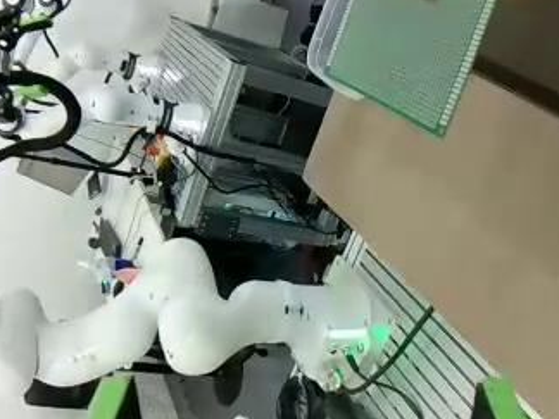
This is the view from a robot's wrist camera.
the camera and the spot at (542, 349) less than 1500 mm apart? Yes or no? yes
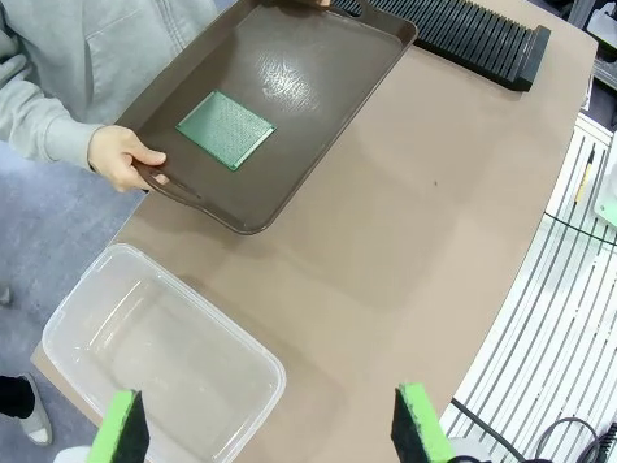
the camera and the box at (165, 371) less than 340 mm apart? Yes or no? no
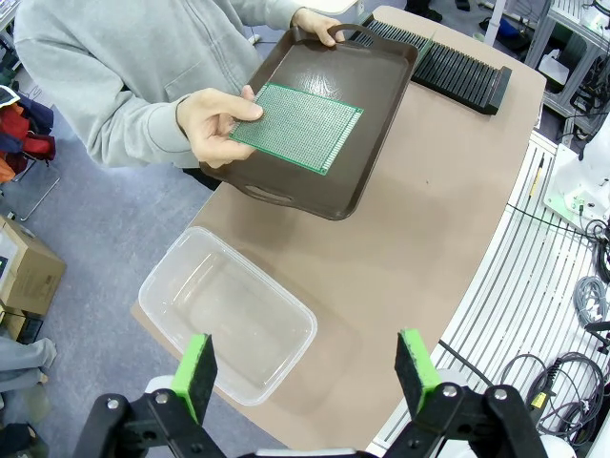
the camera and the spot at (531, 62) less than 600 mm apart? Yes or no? no
